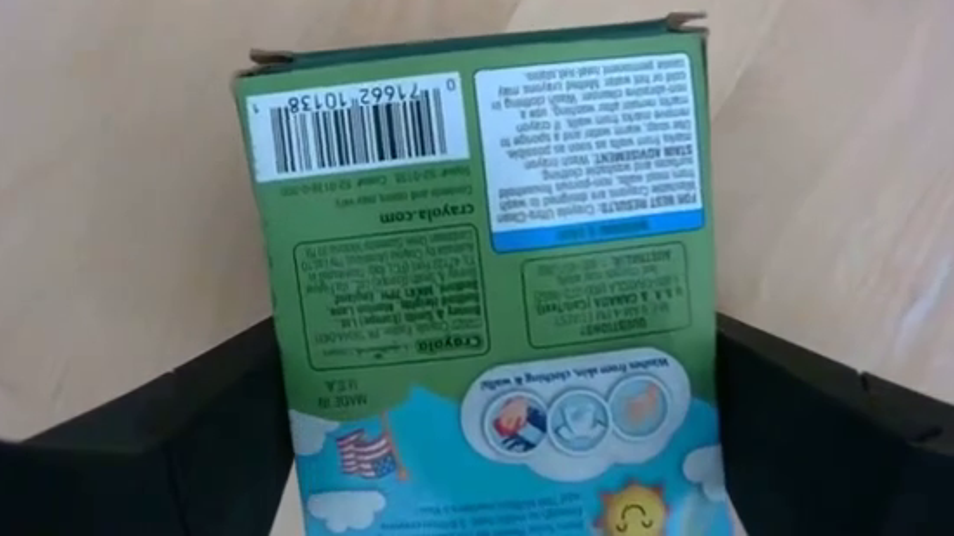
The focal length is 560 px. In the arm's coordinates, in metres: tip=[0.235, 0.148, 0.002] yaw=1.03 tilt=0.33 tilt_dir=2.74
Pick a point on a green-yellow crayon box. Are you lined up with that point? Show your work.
Green-yellow crayon box: pixel (477, 165)
Going straight down, the gripper lands at: (489, 321)
Offset right in the picture ≈ -0.004 m
Offset up in the picture ≈ 0.028 m
Picture right, in the arm's axes = (cos(yaw), sin(yaw)) = (cos(1.03), sin(1.03)) = (0.515, 0.857)
Picture up, in the arm's axes = (-sin(yaw), cos(yaw)) = (-0.857, 0.515)
Move = offset right × picture right + offset up × picture up = -0.004 × (0.515, 0.857) + 0.028 × (-0.857, 0.515) = (-0.026, 0.011) m
Target = tip + move = (0.235, 0.148) + (-0.026, 0.011) = (0.209, 0.159) m
Distance to move = √((-0.026)² + 0.011²) = 0.028 m
Lined up (within 0.02 m)? 0.028 ≥ 0.02, so no
